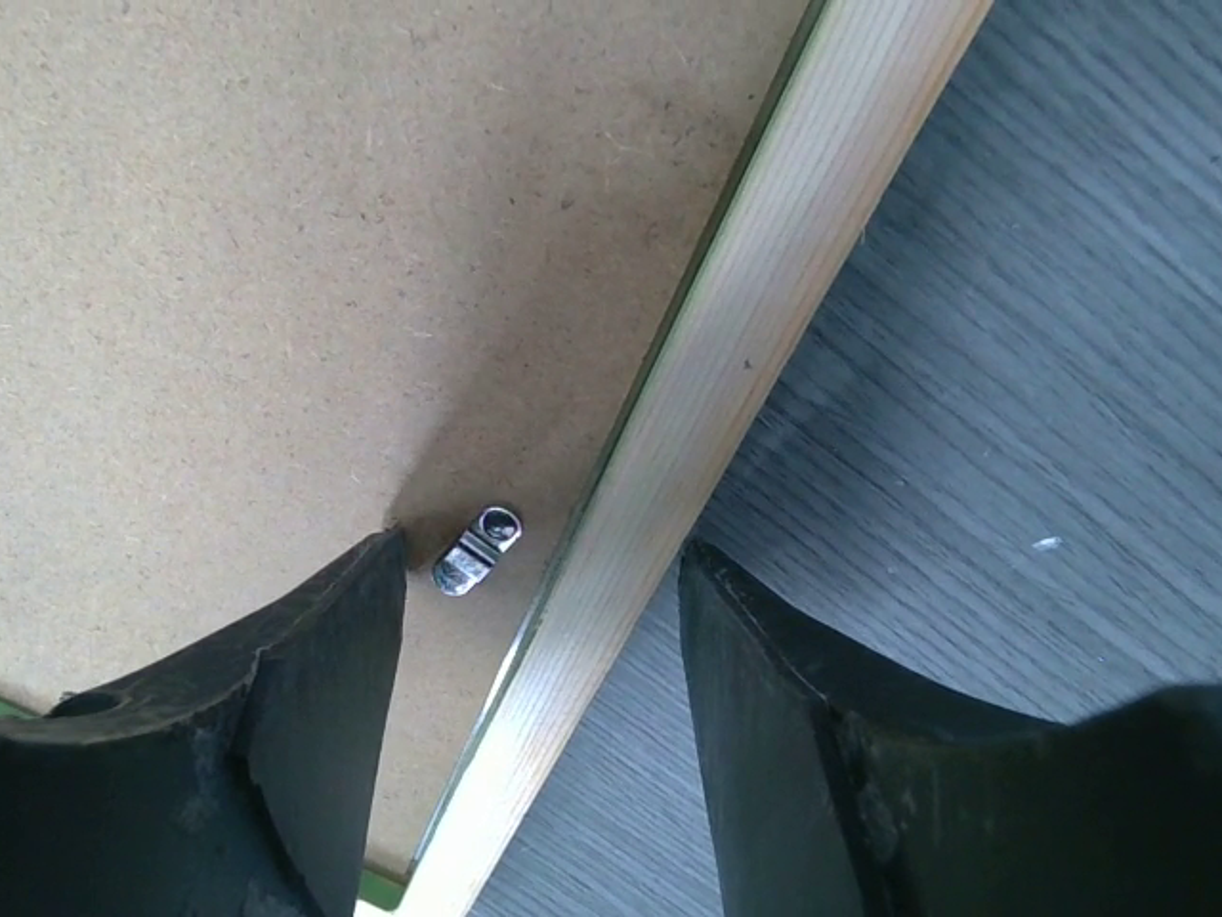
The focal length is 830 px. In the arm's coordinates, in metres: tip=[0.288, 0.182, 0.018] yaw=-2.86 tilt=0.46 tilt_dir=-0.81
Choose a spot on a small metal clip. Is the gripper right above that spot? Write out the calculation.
Small metal clip: pixel (466, 562)
Where the gripper would land: (536, 553)
Offset right in the image ≈ -0.012 m
Offset up in the image ≈ -0.003 m
Image right, in the arm's axes = (cos(yaw), sin(yaw)) = (cos(-2.86), sin(-2.86)) = (-0.961, -0.278)
Image up, in the arm's axes = (-sin(yaw), cos(yaw)) = (0.278, -0.961)
Move = offset right · image right + offset up · image up = -0.012 · (-0.961, -0.278) + (-0.003) · (0.278, -0.961) = (0.011, 0.006) m
New position = tip + move = (0.288, 0.182) + (0.011, 0.006) = (0.299, 0.188) m
Distance to move = √(0.011² + 0.006²) = 0.013 m
Lined up (within 0.02 m)? 0.013 < 0.02, so yes
